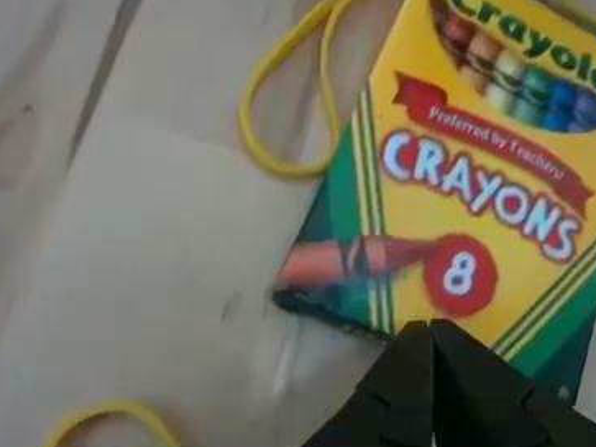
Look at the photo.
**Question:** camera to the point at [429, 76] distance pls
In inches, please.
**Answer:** It's roughly 4.7 in from the lens.

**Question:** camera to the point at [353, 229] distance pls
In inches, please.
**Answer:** It's roughly 4.2 in from the lens.

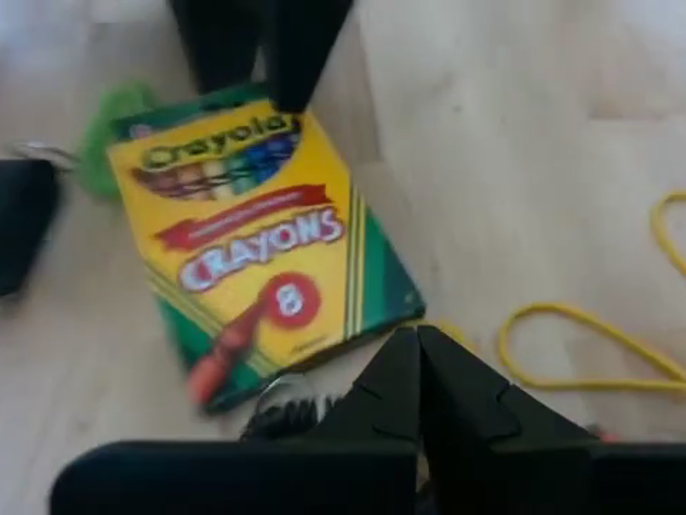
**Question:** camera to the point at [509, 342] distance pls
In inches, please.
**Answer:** It's roughly 5.4 in from the lens.

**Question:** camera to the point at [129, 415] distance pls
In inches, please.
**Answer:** It's roughly 5.2 in from the lens.

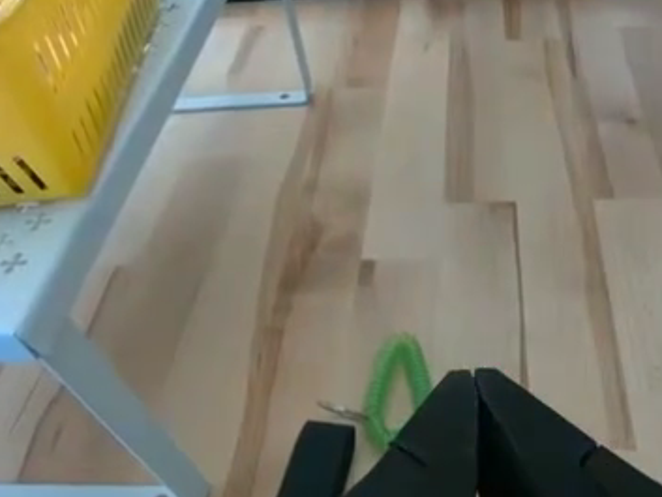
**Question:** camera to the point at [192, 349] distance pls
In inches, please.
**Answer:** It's roughly 12.6 in from the lens.

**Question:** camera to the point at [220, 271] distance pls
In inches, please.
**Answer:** It's roughly 14.0 in from the lens.

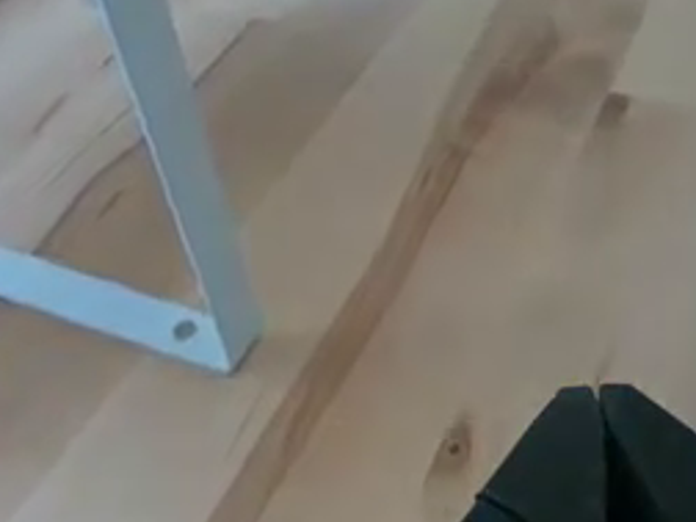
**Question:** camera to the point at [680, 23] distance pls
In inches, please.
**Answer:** It's roughly 13.2 in from the lens.

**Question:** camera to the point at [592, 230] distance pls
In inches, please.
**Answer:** It's roughly 10.5 in from the lens.

